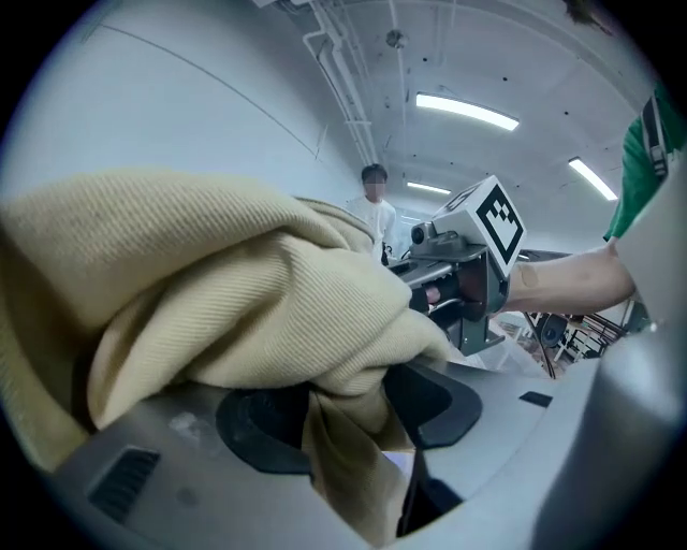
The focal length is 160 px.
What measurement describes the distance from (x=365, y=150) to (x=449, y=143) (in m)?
2.06

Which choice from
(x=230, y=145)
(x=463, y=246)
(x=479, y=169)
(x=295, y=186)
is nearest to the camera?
(x=463, y=246)

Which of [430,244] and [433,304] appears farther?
[430,244]

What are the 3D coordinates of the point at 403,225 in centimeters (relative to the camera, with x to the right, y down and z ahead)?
(189.2, -162.1, 507.5)

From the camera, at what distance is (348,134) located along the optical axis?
2630 mm

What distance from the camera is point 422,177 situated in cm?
447.4

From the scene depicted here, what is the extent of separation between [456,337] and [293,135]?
7.286 ft

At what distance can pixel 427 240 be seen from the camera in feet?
0.50

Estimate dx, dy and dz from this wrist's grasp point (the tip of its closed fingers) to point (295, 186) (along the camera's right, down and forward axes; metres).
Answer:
(-0.628, -1.142, 1.714)

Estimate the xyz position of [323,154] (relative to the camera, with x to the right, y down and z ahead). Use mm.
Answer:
(-336, -1827, 2132)

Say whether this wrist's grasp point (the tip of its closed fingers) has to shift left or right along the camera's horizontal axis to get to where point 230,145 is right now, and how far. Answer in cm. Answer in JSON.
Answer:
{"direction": "left", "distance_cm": 89.7}

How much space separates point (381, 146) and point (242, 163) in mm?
3792

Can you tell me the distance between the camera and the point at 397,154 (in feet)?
12.54

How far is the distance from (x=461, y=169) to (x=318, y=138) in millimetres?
4075

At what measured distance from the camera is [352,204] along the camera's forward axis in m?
1.44

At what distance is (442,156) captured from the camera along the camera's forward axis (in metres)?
3.26

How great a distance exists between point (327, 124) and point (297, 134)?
0.84m

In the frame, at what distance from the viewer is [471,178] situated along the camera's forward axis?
366.1 cm

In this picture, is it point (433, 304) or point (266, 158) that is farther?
point (266, 158)

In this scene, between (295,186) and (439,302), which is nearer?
(439,302)

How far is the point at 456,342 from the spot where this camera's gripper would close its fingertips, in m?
0.10

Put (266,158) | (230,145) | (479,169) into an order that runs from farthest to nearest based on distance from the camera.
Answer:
(479,169) → (266,158) → (230,145)

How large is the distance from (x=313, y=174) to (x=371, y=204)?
1.29 meters

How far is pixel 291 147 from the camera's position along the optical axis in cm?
151.1

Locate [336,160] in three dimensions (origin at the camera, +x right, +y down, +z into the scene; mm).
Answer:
(-165, -2029, 2552)

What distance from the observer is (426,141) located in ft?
9.49
